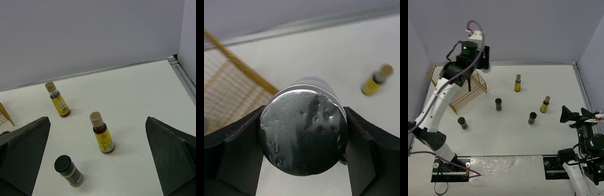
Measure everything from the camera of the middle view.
Verify: width of the silver-lidded bottle at (302,133) > 0.025 metres?
Yep
